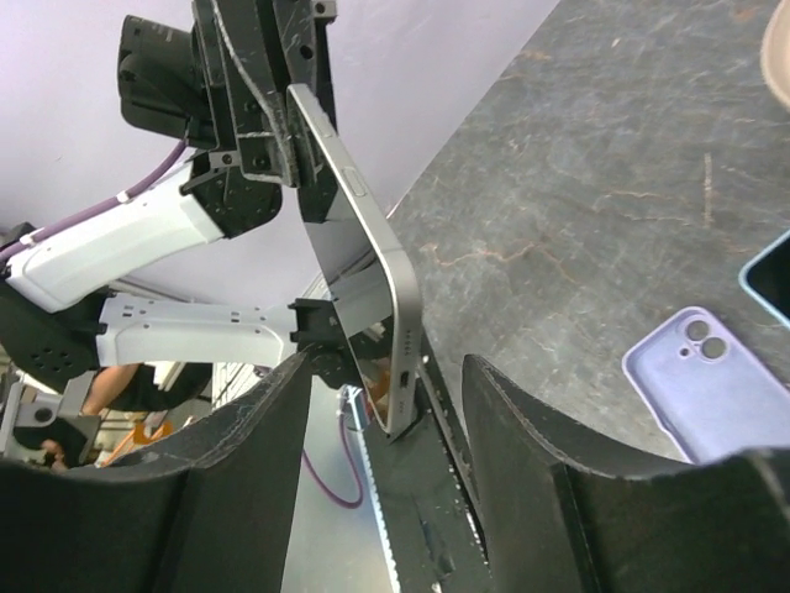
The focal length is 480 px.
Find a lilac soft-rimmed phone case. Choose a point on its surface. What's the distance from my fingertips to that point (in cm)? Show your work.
Where the fingertips would meet: pixel (386, 365), depth ≈ 14.9 cm
Lilac soft-rimmed phone case: pixel (711, 395), depth ≈ 33.3 cm
Forward = object depth − fingertip depth = 33.3 − 14.9 = 18.4 cm
Right of the fingertips ≈ 22.4 cm
Down from the fingertips ≈ 4.8 cm
Straight-line distance = √(forward² + right² + down²) = √(18.4² + 22.4² + 4.8²) = 29.4 cm
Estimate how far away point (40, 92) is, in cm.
60.8
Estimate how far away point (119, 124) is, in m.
0.653
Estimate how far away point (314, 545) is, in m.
0.632
